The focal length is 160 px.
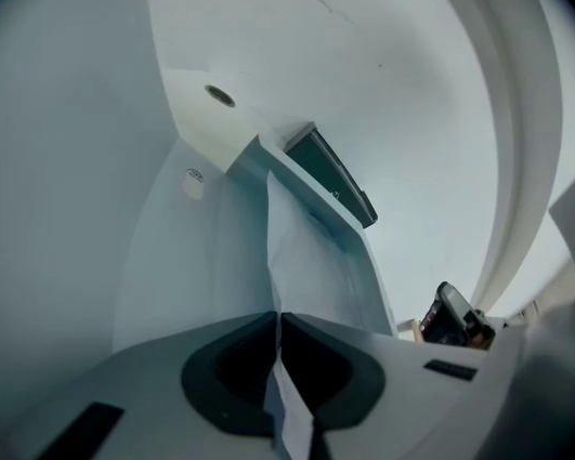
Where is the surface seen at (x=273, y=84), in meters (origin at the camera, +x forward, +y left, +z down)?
(0.294, 0.026, -0.323)

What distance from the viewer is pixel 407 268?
71.6 cm

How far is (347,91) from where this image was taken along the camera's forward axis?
29.3 centimetres

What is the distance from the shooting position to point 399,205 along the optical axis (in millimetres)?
482

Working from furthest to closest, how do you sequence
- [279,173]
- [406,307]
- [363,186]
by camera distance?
[406,307], [363,186], [279,173]

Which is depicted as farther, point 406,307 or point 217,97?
point 406,307

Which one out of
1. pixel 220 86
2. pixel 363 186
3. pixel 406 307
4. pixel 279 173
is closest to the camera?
pixel 279 173

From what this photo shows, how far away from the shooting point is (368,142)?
367 mm

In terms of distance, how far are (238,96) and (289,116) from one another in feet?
0.41

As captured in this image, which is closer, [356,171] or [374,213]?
[374,213]

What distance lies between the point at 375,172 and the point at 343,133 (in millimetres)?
143

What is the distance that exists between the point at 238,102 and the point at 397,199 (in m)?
0.52

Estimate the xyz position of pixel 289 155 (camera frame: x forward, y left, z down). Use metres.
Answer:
(0.276, -0.005, -0.132)

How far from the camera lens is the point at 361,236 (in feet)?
0.67

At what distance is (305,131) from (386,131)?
22.0cm

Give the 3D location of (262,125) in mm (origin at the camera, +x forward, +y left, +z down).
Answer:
(329, 53, -236)

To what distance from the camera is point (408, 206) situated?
1.576ft

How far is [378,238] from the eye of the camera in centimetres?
59.5

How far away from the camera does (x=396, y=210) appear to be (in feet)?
1.63

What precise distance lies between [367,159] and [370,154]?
0.02 metres

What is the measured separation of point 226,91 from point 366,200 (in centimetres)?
41.3

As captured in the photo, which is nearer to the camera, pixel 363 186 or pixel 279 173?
pixel 279 173

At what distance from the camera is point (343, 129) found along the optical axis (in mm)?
354
